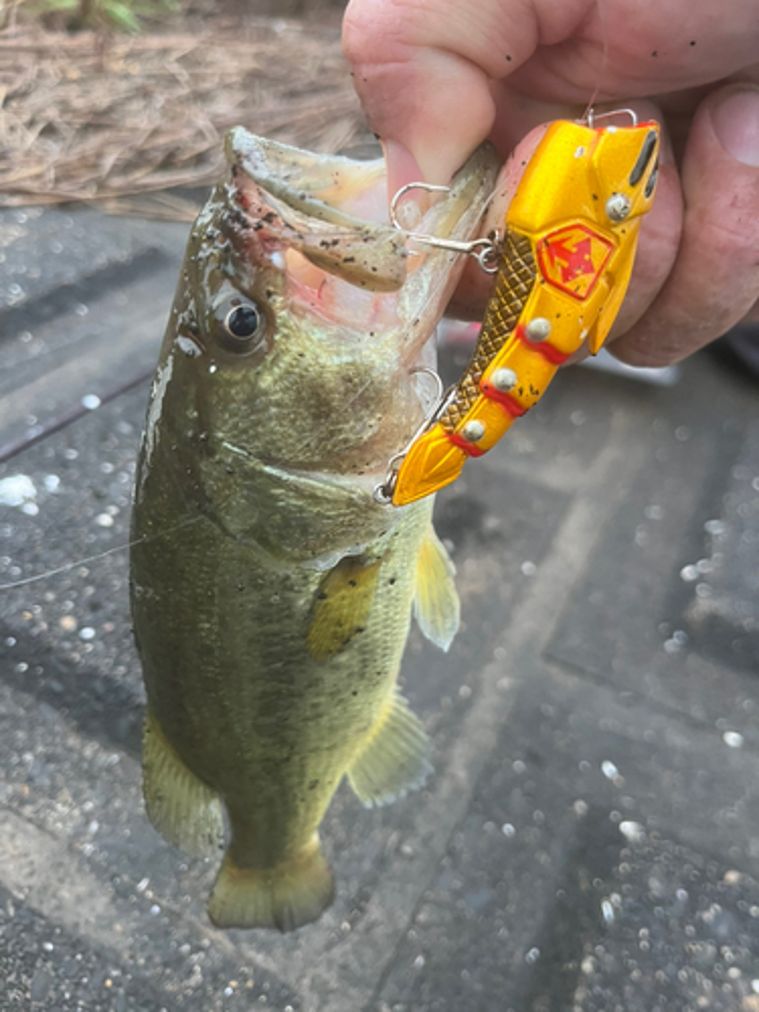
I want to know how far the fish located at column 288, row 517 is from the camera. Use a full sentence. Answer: Along the camera's viewing axis, the fish located at column 288, row 517 is 9.5 in out.
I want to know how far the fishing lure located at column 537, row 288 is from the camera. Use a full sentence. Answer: Along the camera's viewing axis, the fishing lure located at column 537, row 288 is 7.5 in out.
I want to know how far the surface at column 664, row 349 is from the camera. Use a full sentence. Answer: Along the camera's viewing axis, the surface at column 664, row 349 is 11.5 in out.
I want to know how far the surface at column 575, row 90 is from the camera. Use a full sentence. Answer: Along the camera's viewing axis, the surface at column 575, row 90 is 9.9 in out.
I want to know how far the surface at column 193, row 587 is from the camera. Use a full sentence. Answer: Along the camera's viewing axis, the surface at column 193, row 587 is 10.0 in out.
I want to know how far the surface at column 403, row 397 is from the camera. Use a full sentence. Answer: Along the camera's viewing axis, the surface at column 403, row 397 is 9.1 in out.
